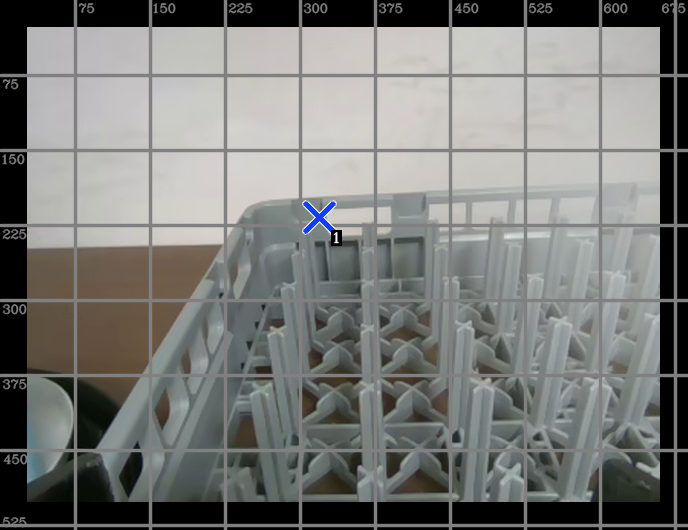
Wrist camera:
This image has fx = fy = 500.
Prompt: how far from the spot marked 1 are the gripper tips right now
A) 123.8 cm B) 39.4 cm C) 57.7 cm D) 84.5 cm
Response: B

